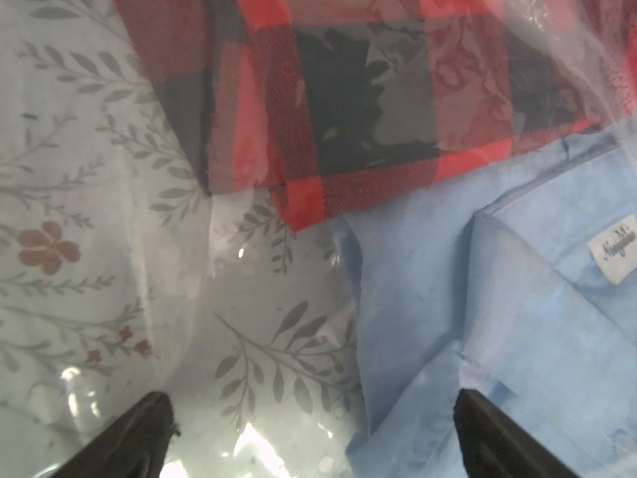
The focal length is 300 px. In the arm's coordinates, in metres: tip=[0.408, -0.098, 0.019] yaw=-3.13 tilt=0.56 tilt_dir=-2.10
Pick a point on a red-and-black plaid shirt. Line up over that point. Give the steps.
Red-and-black plaid shirt: at (377, 108)
Spot straight below the gripper: (310, 386)
Gap right in the image ≈ 0.021 m
Gap up in the image ≈ 0.092 m
Image right, in the arm's axes = (cos(yaw), sin(yaw)) = (cos(-3.13), sin(-3.13)) = (-1.000, -0.012)
Image up, in the arm's axes = (-sin(yaw), cos(yaw)) = (0.012, -1.000)
Move = gap right × image right + gap up × image up = 0.021 × (-1.000, -0.012) + 0.092 × (0.012, -1.000) = (-0.020, -0.092) m
Goal = tip + move = (0.408, -0.098) + (-0.020, -0.092) = (0.388, -0.190) m
Length of the move = √((-0.020)² + (-0.092)²) = 0.094 m
Lined up already (within 0.02 m)? 0.094 ≥ 0.02, so no
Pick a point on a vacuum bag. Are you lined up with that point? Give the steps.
Vacuum bag: at (284, 450)
Spot straight below the gripper: (310, 386)
Gap right in the image ≈ -0.009 m
Gap up in the image ≈ -0.020 m
Image right, in the arm's axes = (cos(yaw), sin(yaw)) = (cos(-3.13), sin(-3.13)) = (-1.000, -0.012)
Image up, in the arm's axes = (-sin(yaw), cos(yaw)) = (0.012, -1.000)
Move = gap right × image right + gap up × image up = -0.009 × (-1.000, -0.012) + (-0.020) × (0.012, -1.000) = (0.009, 0.020) m
Goal = tip + move = (0.408, -0.098) + (0.009, 0.020) = (0.417, -0.078) m
Length of the move = √(0.009² + 0.020²) = 0.022 m
Lined up (within 0.02 m)? 0.022 ≥ 0.02, so no
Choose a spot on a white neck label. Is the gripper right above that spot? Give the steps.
White neck label: at (619, 252)
Spot straight below the gripper: (310, 386)
Gap right in the image ≈ 0.137 m
Gap up in the image ≈ 0.043 m
Image right, in the arm's axes = (cos(yaw), sin(yaw)) = (cos(-3.13), sin(-3.13)) = (-1.000, -0.012)
Image up, in the arm's axes = (-sin(yaw), cos(yaw)) = (0.012, -1.000)
Move = gap right × image right + gap up × image up = 0.137 × (-1.000, -0.012) + 0.043 × (0.012, -1.000) = (-0.136, -0.045) m
Goal = tip + move = (0.408, -0.098) + (-0.136, -0.045) = (0.272, -0.143) m
Length of the move = √((-0.136)² + (-0.045)²) = 0.143 m
Lined up (within 0.02 m)? 0.143 ≥ 0.02, so no
